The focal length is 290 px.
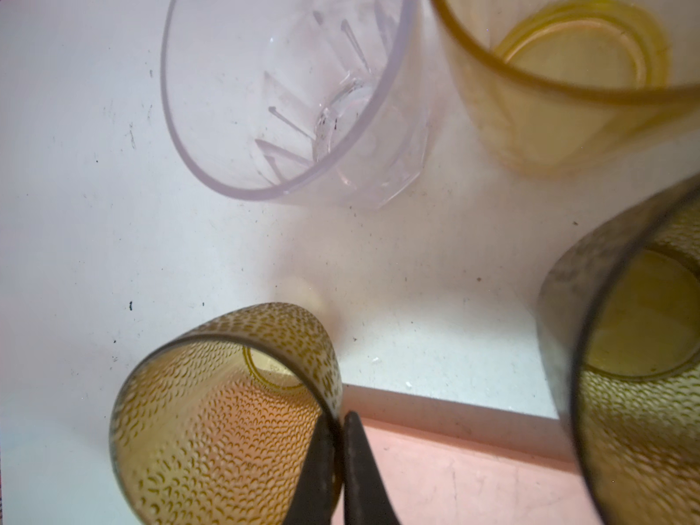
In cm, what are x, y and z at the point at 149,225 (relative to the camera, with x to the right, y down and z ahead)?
(-16.5, -2.8, 23.4)

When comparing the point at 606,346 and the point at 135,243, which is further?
the point at 135,243

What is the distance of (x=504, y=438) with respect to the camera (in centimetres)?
13.7

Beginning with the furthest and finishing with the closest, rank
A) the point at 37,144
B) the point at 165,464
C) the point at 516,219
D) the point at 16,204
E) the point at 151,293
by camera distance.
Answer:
the point at 16,204 > the point at 37,144 > the point at 151,293 > the point at 516,219 > the point at 165,464

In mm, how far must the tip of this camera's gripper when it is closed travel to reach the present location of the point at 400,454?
80

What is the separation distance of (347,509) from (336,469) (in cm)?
1.6

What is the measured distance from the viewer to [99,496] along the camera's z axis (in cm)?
27.4

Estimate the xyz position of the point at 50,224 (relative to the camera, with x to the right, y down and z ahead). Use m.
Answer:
(-0.322, -0.039, 0.301)

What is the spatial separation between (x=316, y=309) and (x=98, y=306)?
237 millimetres

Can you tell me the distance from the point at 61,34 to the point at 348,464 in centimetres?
45.2

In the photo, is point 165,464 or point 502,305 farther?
point 502,305

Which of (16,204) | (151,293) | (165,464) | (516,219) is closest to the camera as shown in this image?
(165,464)

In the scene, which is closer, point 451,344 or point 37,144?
point 451,344

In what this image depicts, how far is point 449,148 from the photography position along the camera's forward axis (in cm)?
14.5

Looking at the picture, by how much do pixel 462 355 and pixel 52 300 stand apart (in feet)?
1.33

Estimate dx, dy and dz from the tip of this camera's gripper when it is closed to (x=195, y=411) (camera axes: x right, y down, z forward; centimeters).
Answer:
(-6.2, 0.9, 2.8)

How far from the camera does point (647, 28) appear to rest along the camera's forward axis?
0.12m

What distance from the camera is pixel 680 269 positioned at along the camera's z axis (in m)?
0.12

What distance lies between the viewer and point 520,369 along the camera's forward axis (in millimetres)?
136

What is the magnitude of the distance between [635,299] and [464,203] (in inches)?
2.87

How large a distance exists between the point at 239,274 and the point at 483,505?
0.584 feet

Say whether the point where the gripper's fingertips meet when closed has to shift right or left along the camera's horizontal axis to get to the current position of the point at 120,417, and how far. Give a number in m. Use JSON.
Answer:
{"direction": "left", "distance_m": 0.074}

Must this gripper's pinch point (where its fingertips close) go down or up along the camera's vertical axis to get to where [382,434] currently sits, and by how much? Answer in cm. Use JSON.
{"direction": "down", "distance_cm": 3.5}

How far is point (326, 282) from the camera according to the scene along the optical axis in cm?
17.2

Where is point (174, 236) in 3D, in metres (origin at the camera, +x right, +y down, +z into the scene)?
(-0.137, -0.019, 0.222)

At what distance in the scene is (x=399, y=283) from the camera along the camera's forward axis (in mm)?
156

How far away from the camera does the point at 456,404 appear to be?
0.15 metres
